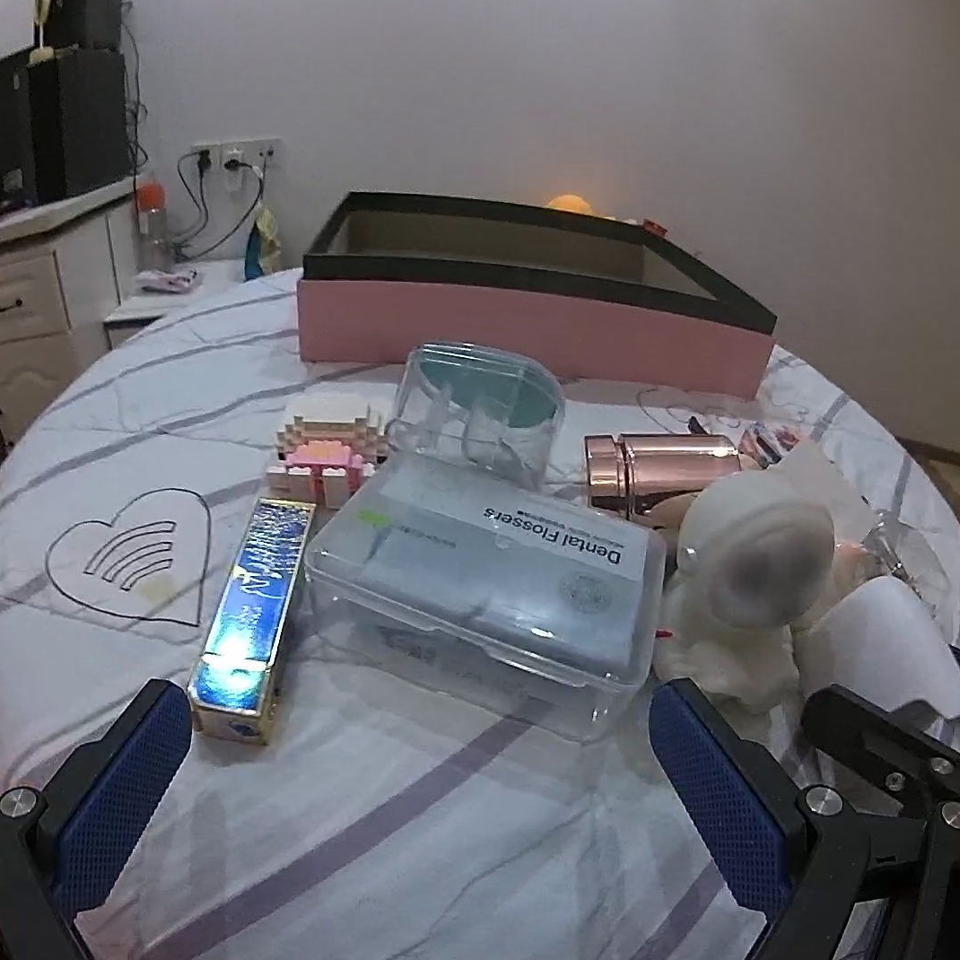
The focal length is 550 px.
(1) If I'm looking through this camera, how far away is the dental flosser box at (483, 580)?
1) 7.8 inches
2) 2.2 inches
3) 5.1 inches
4) 3.4 inches
Solution: 3)
(2) Give me a length estimate for the dental flosser box at (483, 580).
1) 3.4 inches
2) 2.2 inches
Solution: 1)
(3) The dental flosser box at (483, 580) — how wide is it in reality?
1) 9.8 inches
2) 2.3 inches
3) 4.8 inches
4) 1.1 inches
Solution: 2)
(4) What's the as-the-crow-flies distance from the bed at (429, 877) to the blue carton at (254, 616)?
1) 1.9 inches
2) 3.0 inches
Solution: 2)
(5) Compute the depth of the blue carton at (254, 616) in camera coordinates.
1) 5.4 inches
2) 3.0 inches
Solution: 1)
(6) What depth would a depth sensor at the camera report for the bed at (429, 877)?
1) 2.5 inches
2) 4.0 inches
Solution: 2)
